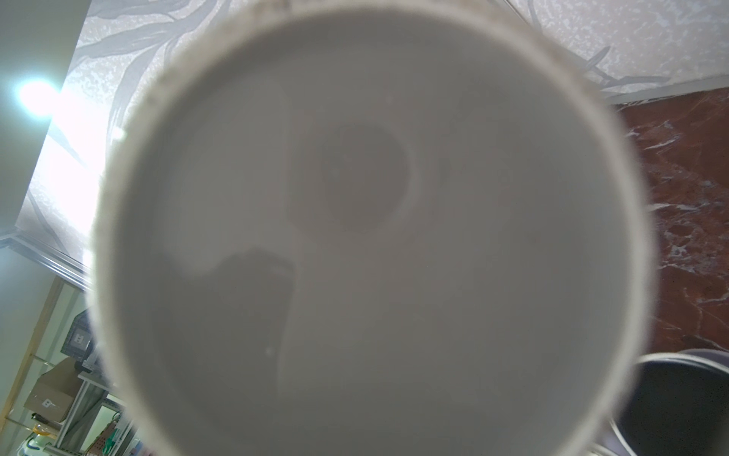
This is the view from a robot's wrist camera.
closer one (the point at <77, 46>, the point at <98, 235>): the point at <98, 235>
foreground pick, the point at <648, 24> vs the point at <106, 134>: the point at <648, 24>
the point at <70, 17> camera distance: 52.0 cm
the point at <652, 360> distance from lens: 18.9 cm
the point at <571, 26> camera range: 45.8 cm
